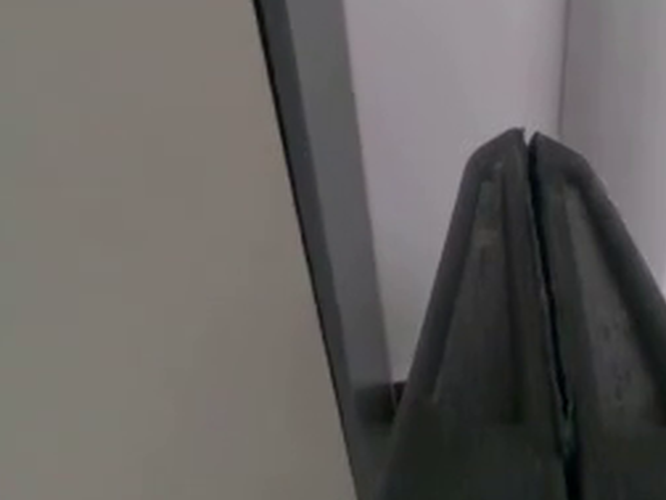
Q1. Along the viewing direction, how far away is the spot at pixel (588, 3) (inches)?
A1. approx. 20.7 inches

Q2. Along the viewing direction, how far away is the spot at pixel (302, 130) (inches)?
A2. approx. 14.1 inches

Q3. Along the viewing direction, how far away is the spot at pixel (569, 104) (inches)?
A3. approx. 24.1 inches

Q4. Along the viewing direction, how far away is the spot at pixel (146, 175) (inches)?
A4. approx. 14.8 inches

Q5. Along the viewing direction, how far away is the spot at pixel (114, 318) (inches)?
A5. approx. 17.4 inches

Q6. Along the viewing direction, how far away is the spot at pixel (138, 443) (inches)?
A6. approx. 20.6 inches

